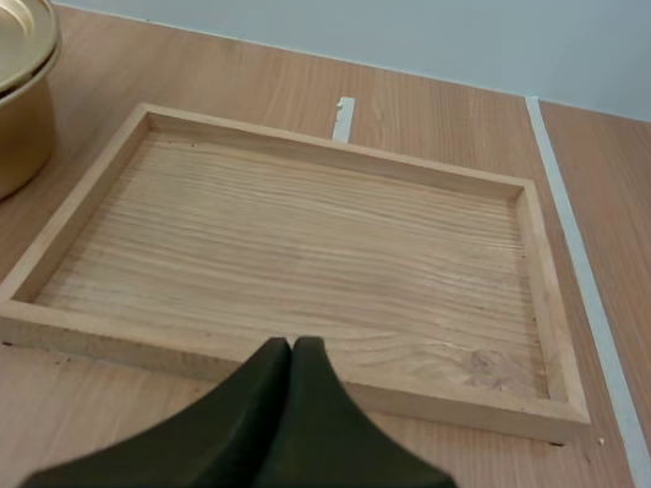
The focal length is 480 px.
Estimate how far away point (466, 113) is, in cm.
39.8
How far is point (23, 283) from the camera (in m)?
0.205
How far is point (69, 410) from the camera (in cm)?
19.6
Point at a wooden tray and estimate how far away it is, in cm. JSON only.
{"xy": [296, 232], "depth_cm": 26.9}
